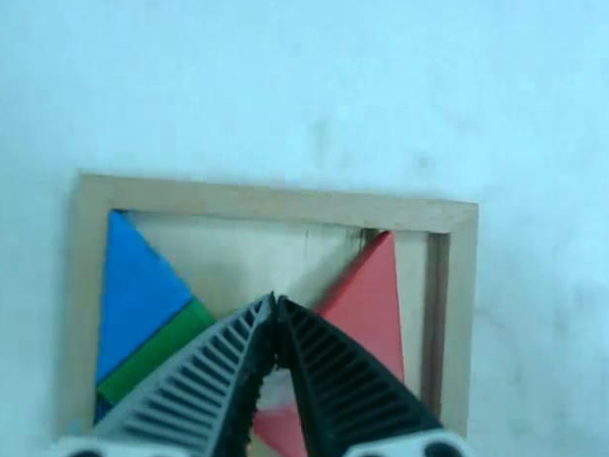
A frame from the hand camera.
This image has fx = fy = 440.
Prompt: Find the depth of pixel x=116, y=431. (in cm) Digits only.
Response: 8.3

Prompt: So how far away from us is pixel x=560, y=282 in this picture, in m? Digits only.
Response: 0.150

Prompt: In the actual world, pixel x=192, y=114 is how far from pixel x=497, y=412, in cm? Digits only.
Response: 13.6

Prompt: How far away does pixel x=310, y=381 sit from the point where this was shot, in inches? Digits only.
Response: 3.9

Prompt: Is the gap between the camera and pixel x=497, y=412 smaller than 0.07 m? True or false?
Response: False.

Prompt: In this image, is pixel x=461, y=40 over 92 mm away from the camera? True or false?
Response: True.

